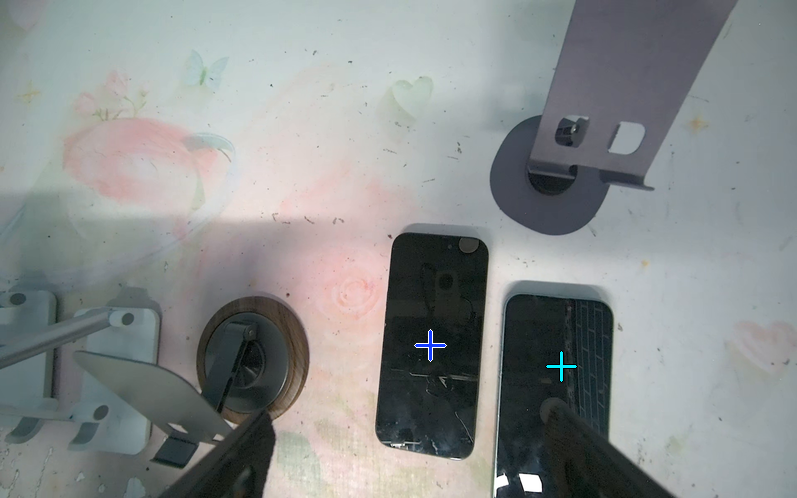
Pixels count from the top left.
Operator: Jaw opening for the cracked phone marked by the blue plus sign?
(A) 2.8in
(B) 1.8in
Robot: (A) 2.8in
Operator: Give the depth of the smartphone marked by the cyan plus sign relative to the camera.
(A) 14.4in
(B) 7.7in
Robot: (B) 7.7in
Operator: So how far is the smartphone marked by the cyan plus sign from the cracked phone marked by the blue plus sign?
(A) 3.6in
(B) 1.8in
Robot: (A) 3.6in
